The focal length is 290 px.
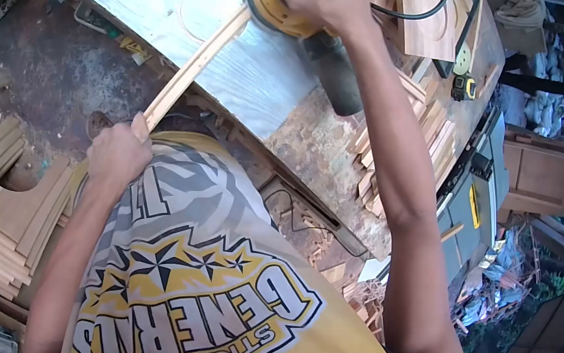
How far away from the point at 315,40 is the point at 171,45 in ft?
0.698

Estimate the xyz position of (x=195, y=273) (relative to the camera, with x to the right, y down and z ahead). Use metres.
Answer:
(-0.074, 0.085, 0.233)

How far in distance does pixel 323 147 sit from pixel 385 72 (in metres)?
0.288

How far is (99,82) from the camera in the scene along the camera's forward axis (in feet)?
3.171

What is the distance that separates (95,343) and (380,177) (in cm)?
34.3

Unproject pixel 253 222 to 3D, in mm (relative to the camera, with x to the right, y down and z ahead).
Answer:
(-32, 53, 329)

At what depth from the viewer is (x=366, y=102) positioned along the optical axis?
312 millimetres

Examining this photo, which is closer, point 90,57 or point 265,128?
point 265,128

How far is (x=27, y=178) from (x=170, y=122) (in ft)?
3.158

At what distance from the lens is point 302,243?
69.56 inches

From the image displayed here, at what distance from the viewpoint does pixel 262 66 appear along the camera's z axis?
45.1cm

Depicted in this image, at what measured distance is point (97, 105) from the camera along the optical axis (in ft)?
3.288

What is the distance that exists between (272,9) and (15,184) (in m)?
1.299

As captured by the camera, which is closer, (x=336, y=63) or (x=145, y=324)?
(x=145, y=324)

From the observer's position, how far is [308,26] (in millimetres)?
377

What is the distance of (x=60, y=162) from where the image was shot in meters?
0.951

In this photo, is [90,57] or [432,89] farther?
[90,57]

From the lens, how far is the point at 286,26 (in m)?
0.388

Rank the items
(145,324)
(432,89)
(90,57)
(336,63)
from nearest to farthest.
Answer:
(145,324)
(336,63)
(432,89)
(90,57)

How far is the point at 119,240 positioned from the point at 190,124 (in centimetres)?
42.9

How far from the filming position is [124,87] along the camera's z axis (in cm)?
105.2

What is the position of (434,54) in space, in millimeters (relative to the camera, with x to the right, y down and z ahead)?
(285, -219, 434)

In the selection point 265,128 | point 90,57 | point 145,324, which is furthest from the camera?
point 90,57
